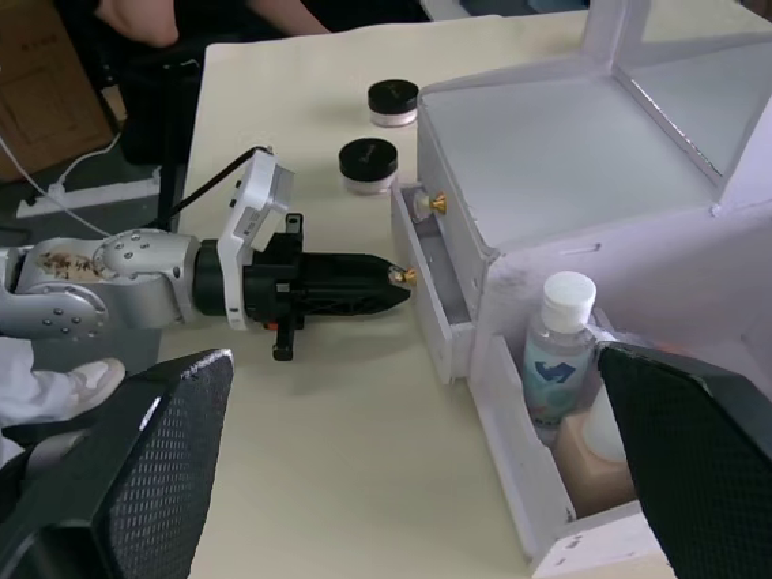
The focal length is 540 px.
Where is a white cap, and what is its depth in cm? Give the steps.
Location: (569, 292)
Opposite edges: (566, 333), (571, 273)
Size in the image = sqrt((571 - 566)**2 + (333 - 273)**2) = 60 px
Physical size ~ 2.7 cm
Distance from the camera = focal length * physical size / size in the image = 540 * 2.7 / 60 = 24.3 cm
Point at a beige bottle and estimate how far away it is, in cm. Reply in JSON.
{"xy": [590, 452], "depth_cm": 23.8}
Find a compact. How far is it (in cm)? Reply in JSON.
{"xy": [394, 98], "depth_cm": 52.8}
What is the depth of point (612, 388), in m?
0.099
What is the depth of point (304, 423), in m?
0.331
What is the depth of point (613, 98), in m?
0.332
